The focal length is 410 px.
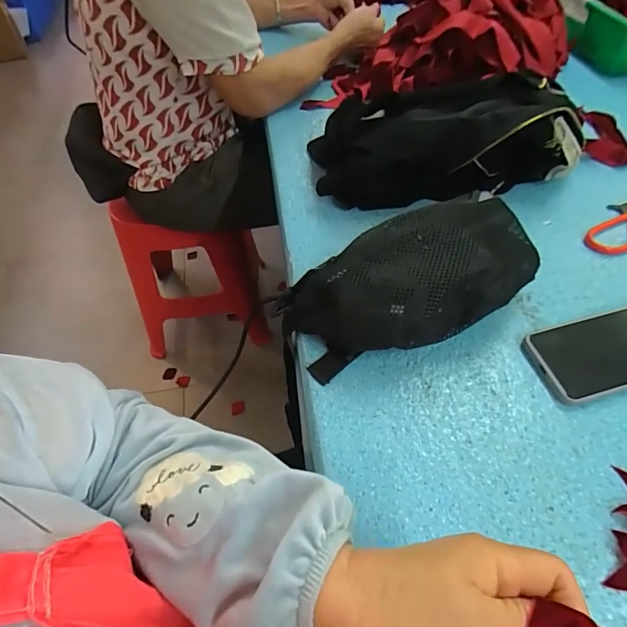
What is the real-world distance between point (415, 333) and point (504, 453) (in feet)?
0.414

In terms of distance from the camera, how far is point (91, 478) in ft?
0.864

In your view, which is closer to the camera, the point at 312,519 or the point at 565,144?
the point at 312,519

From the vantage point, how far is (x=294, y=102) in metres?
0.681

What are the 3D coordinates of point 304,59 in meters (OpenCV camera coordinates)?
(-0.014, -0.398, 0.650)

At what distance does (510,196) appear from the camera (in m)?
0.554

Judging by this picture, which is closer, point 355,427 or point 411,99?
point 355,427

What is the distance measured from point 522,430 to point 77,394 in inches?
14.04

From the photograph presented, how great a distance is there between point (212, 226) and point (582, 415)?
0.678m

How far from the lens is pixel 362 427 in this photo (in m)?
0.372

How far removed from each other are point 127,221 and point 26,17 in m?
2.012

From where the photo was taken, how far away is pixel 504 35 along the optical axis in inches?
24.77

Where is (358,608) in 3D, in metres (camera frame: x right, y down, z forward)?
(0.022, 0.145, 0.204)

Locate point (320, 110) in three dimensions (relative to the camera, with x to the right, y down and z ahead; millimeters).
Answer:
(11, -333, 681)

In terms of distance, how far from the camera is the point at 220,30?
0.557 meters

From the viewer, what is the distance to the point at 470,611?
0.191 metres

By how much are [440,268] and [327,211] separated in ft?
0.730

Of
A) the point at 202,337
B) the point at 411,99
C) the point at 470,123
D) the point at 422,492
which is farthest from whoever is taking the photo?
the point at 202,337

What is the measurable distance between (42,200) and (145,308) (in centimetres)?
91.6

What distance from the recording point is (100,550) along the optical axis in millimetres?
212

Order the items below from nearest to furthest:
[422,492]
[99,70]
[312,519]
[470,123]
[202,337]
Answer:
[312,519], [422,492], [470,123], [99,70], [202,337]

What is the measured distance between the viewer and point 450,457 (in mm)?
355

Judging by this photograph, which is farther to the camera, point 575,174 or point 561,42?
point 561,42
